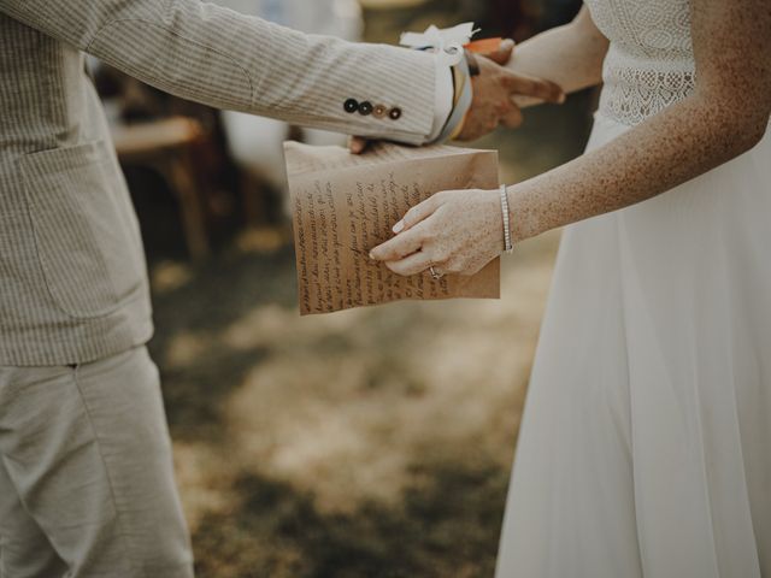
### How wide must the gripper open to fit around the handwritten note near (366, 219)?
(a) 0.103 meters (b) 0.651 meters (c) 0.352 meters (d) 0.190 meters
(d) 0.190 meters

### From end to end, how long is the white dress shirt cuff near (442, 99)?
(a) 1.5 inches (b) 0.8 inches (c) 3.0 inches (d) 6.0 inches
(c) 3.0 inches

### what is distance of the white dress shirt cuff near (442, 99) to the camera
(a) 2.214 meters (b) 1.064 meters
(b) 1.064 meters

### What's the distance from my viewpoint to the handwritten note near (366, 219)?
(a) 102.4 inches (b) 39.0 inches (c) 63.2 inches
(b) 39.0 inches

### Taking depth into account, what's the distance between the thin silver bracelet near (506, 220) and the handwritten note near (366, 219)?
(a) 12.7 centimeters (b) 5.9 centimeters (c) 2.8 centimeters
(a) 12.7 centimeters

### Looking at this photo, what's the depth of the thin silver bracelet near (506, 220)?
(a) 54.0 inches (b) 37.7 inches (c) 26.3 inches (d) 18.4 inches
(b) 37.7 inches

